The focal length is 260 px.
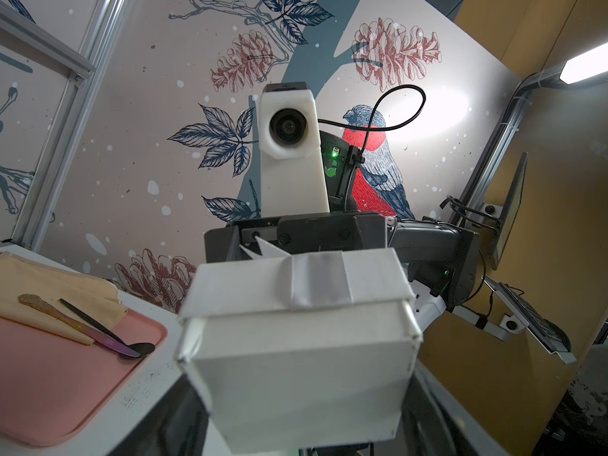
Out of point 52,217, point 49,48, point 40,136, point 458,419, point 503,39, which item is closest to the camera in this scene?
point 458,419

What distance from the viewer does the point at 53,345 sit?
407mm

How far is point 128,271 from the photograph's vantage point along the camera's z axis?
2.251 ft

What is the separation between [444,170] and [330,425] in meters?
0.779

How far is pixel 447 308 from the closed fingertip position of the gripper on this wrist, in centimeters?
42.6

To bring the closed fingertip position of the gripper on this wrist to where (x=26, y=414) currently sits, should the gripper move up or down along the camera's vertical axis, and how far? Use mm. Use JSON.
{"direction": "down", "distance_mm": 163}

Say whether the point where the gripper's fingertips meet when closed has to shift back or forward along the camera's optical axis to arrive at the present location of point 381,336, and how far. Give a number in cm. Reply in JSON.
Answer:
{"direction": "back", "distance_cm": 2.4}

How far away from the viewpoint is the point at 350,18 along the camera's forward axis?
63.4 centimetres

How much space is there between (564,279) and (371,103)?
2.884ft

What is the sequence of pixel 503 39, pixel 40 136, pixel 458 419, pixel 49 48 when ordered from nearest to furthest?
pixel 458 419, pixel 49 48, pixel 40 136, pixel 503 39

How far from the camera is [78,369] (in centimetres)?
39.5

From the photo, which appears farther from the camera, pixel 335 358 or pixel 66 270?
pixel 66 270

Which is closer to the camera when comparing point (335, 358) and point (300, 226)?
point (335, 358)

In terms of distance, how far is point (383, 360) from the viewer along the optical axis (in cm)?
7.5

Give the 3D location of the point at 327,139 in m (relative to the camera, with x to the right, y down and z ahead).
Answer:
(0.021, -0.075, 0.229)

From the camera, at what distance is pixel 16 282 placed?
47.1 cm

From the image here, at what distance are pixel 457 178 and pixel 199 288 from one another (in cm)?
82.2

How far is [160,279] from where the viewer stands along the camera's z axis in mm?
696

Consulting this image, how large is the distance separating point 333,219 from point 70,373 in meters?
0.474

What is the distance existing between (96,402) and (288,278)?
452 millimetres

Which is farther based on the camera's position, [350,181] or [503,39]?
[503,39]

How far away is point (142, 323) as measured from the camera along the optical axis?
539mm

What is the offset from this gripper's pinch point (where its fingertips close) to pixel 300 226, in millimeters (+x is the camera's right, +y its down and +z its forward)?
(-3, -50, 69)

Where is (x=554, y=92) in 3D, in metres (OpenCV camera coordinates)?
(0.763, -0.387, 0.771)

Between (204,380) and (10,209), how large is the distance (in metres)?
0.830

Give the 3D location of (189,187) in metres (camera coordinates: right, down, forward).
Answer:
(-0.299, -0.100, 0.664)

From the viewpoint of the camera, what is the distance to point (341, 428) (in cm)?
9.4
